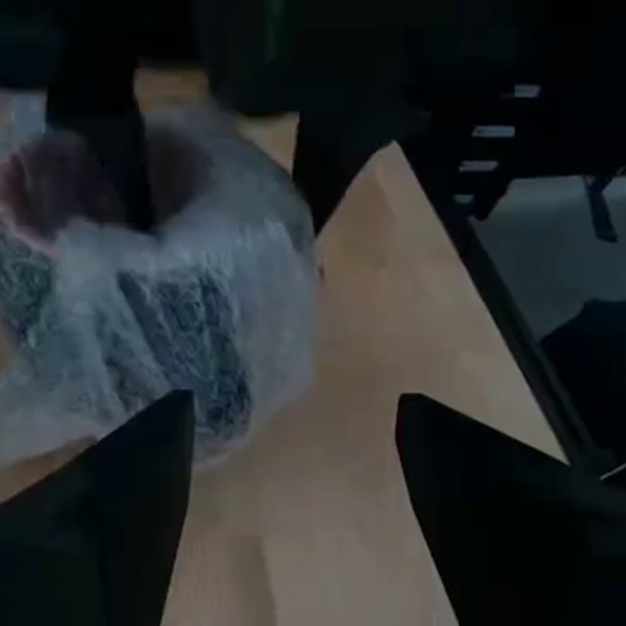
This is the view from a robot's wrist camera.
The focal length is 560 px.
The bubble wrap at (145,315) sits 17.8 cm from the camera.
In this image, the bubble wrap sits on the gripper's left.
